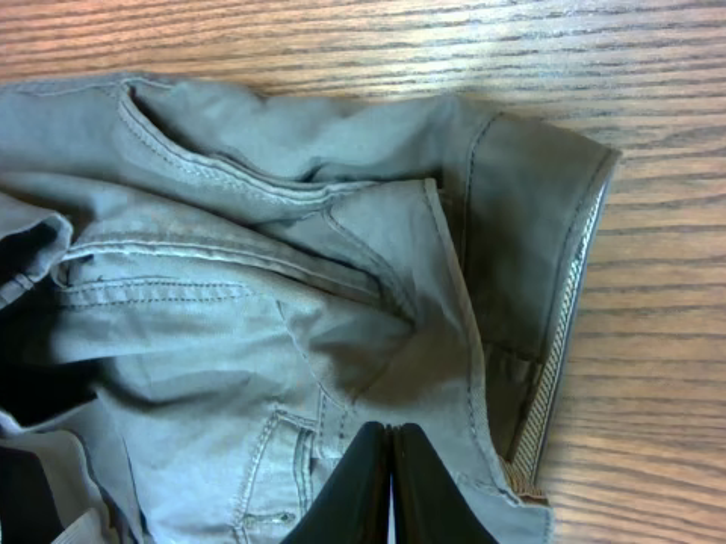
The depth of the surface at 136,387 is 24 cm.
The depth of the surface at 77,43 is 21 cm.
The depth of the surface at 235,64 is 19 cm.
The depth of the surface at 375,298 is 19 cm.
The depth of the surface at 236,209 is 20 cm.
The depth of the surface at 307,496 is 22 cm.
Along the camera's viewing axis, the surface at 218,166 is 20 cm out.
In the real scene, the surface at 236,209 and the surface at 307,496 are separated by 13 cm, point to point.
